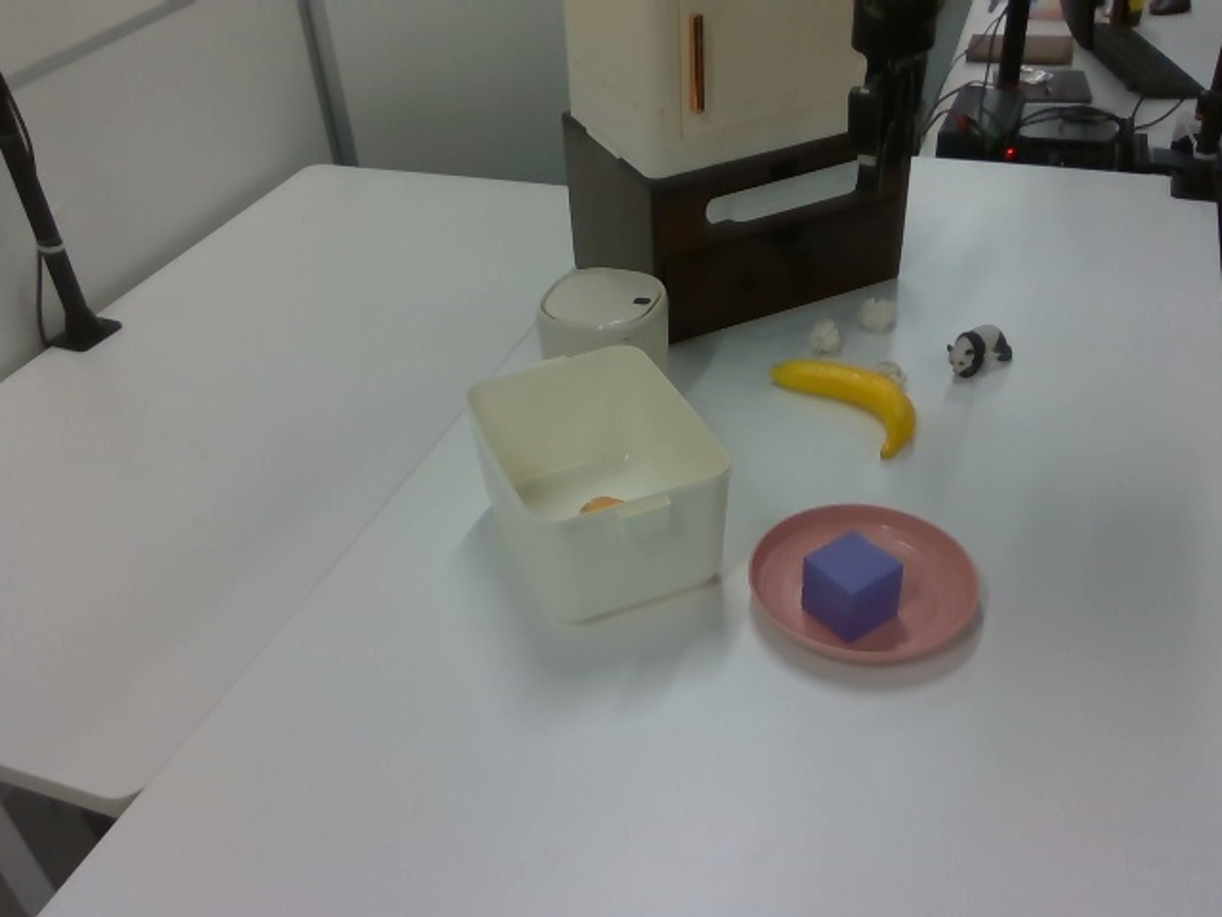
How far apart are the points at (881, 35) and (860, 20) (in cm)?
2.6
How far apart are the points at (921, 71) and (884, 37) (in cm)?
10.8
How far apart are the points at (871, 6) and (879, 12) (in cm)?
0.9
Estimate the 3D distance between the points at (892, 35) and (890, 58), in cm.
2.0
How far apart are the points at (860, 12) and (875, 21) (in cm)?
1.9
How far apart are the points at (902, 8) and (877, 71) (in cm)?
5.8
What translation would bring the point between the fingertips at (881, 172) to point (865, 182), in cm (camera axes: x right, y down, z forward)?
-2.3, 1.8, -3.5
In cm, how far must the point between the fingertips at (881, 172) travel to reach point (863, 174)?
4.5
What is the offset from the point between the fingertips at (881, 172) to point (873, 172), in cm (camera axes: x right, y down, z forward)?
-1.7, 1.0, -4.2
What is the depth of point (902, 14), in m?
1.017
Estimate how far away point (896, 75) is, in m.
1.066
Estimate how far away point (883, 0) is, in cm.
104.7
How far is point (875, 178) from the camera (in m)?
1.105
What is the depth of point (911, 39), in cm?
103.0
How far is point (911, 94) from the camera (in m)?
1.101
